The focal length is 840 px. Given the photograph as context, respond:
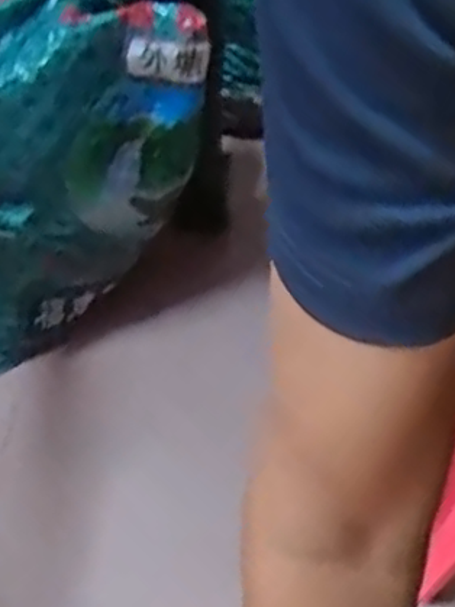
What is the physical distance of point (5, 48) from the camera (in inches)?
28.52

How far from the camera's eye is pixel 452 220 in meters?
0.245

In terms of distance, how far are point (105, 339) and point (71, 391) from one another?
6.6cm

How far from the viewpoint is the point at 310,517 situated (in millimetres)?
312

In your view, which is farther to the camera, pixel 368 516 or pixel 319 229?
pixel 368 516

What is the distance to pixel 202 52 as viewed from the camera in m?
0.728

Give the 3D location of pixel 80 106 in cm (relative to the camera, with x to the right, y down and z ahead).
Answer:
(-12.7, -17.0, 72.9)

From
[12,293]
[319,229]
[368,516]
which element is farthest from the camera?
[12,293]

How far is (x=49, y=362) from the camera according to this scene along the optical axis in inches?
33.75

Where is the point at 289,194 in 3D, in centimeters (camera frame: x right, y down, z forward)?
(1.9, -3.4, 26.4)

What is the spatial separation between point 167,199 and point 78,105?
13.2 centimetres

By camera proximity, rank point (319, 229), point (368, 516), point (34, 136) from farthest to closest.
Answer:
point (34, 136) > point (368, 516) > point (319, 229)

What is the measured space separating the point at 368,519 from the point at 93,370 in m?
0.581

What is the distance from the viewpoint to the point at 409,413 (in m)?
0.290

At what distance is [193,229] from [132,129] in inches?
7.22

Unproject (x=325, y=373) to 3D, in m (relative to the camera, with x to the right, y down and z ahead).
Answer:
(0.034, 0.024, 0.293)

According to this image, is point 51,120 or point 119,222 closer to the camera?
point 51,120

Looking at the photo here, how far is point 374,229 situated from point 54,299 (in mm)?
617

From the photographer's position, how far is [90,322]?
34.14 inches

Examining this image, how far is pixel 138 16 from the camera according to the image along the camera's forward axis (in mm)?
735

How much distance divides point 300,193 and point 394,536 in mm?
147

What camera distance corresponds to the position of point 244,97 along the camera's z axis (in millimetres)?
1023
